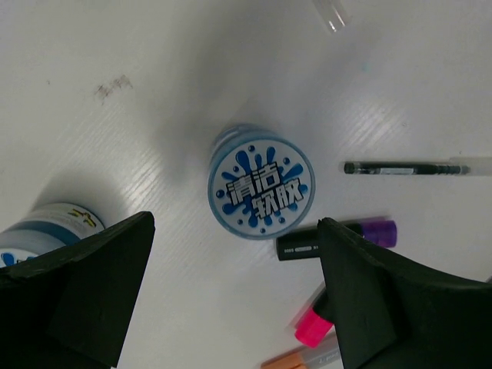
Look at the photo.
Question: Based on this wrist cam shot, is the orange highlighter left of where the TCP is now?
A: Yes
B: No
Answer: B

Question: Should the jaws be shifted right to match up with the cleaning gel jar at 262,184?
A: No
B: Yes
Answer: B

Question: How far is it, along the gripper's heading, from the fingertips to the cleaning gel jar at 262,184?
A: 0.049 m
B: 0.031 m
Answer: B

